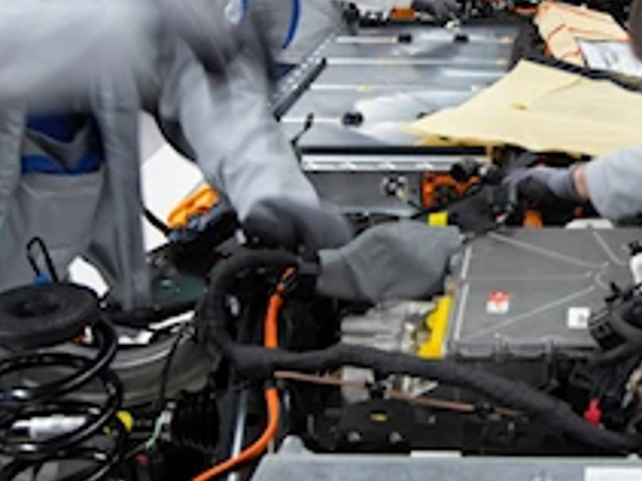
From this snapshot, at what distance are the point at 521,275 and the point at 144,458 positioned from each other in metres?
0.61

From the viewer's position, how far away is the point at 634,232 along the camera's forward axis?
5.52ft

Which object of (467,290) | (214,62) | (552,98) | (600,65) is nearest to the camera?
(467,290)

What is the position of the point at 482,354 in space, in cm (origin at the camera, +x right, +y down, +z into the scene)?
(21, 15, 144)

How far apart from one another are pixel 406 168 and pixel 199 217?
1.47 ft

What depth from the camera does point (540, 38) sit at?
3535 mm

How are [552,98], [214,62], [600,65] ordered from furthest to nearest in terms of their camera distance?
[600,65]
[552,98]
[214,62]

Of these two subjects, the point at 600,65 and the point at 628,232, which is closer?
the point at 628,232

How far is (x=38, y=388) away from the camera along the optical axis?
4.94 feet

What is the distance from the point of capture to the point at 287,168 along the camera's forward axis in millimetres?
1826

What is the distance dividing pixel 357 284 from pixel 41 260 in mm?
559

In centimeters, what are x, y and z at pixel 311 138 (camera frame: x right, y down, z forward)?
(-2, -23, 250)

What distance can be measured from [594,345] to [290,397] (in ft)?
1.55

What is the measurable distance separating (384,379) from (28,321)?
0.46 metres

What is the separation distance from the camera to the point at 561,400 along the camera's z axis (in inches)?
55.3

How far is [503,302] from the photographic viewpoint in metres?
1.53

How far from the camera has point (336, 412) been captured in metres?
1.63

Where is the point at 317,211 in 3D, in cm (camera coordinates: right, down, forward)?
(0, -5, 178)

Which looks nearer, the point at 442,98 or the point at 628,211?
the point at 628,211

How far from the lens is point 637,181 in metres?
1.84

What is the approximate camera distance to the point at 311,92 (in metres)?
2.94

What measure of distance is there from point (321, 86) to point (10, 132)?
1401 mm

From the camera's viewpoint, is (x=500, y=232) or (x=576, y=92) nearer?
(x=500, y=232)
